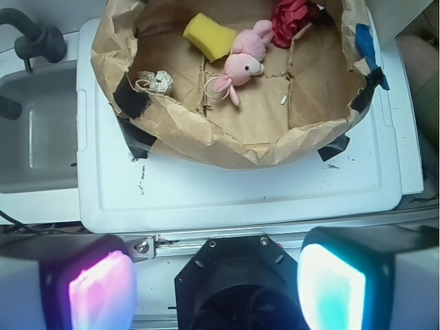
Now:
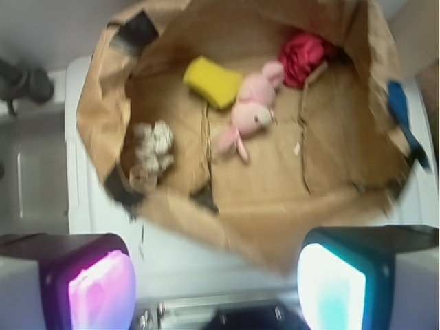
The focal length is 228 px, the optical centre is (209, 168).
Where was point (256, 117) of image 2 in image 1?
[246, 66]
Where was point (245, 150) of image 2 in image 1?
[236, 97]
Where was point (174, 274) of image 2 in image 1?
[170, 209]
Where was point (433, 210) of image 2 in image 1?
[412, 161]
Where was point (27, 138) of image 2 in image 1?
[39, 96]
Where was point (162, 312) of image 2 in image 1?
[158, 241]
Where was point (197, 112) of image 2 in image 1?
[195, 66]
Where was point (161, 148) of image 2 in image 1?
[162, 88]
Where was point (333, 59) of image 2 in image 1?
[318, 21]
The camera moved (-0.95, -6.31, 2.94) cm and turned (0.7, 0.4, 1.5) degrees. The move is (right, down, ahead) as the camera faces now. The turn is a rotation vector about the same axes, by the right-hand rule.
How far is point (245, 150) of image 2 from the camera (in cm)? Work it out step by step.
Match in image 1: (236, 97)
Lens distortion: small
With the camera's turn undone = (236, 97) rotated by (-0.7, -0.4, -1.5) degrees = (232, 99)
Shift in y = 99 - 150 = -51 px
Pixels from centre = 99 - 168 = -69 px
Depth = (focal length * move down - pixels from centre * move ahead) / shift = (228 * (-6.31) - (-69) * 2.94) / (-51) = (-1438.68 - (-202.86)) / (-51) = -1235.82 / (-51) = 24.2 cm
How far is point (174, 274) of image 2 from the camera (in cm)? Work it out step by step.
Match in image 1: (170, 209)
Lens distortion: small
With the camera's turn undone = (170, 209) rotated by (-0.7, -0.4, -1.5) degrees = (169, 213)
Shift in y = 213 - 274 = -61 px
Pixels from centre = 213 - 168 = 45 px
Depth = (focal length * move down - pixels from centre * move ahead) / shift = (228 * (-6.31) - 45 * 2.94) / (-61) = (-1438.68 - 132.3) / (-61) = -1570.98 / (-61) = 25.8 cm
